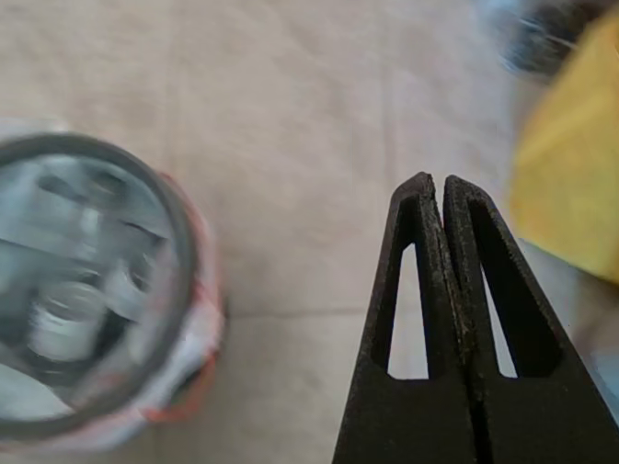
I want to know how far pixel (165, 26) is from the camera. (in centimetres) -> Around 90.8cm
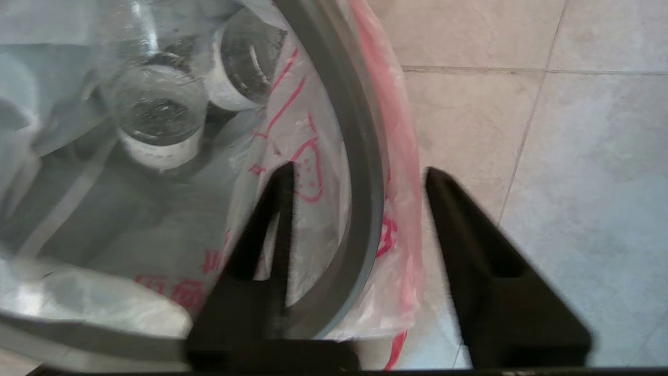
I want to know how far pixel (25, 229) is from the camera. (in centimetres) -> Around 20.3cm
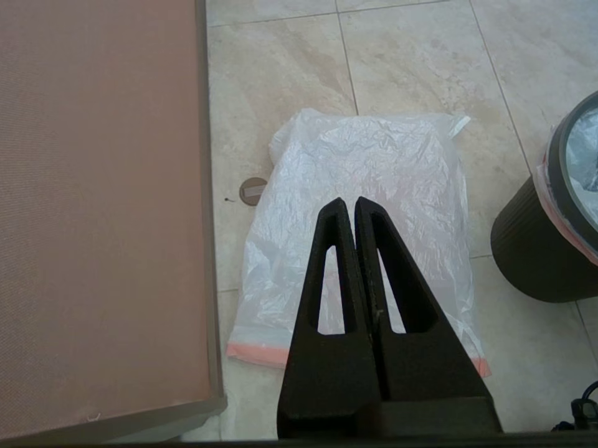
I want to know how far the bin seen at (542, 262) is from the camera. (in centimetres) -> Around 55.7cm
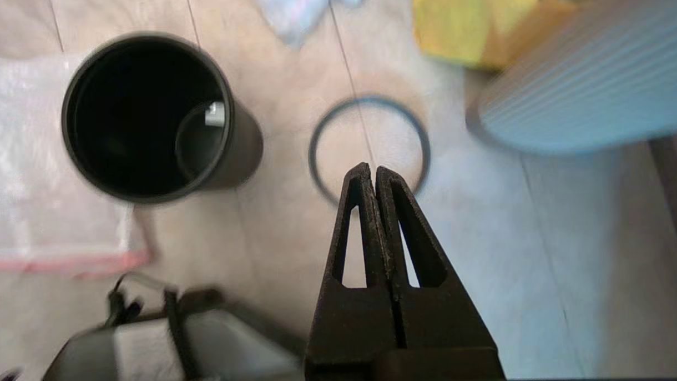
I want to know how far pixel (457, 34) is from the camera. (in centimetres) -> Around 65.8cm
